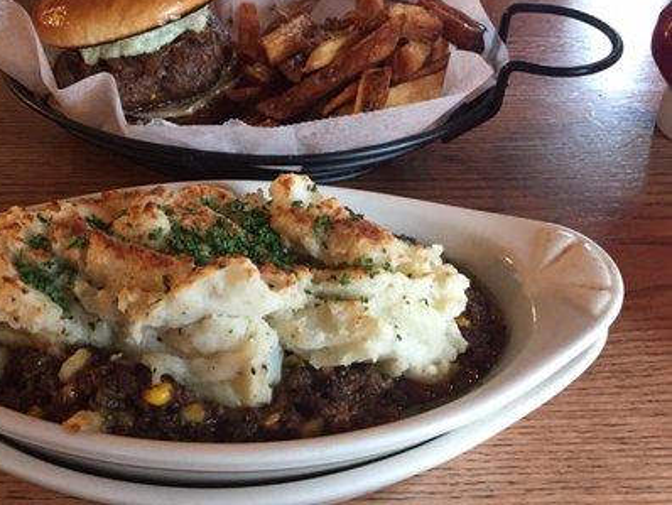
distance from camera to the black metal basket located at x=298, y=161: 58.2 centimetres
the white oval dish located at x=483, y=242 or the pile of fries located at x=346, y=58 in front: the white oval dish
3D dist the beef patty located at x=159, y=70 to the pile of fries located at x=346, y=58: 10.3 centimetres
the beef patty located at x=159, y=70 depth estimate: 68.0 centimetres
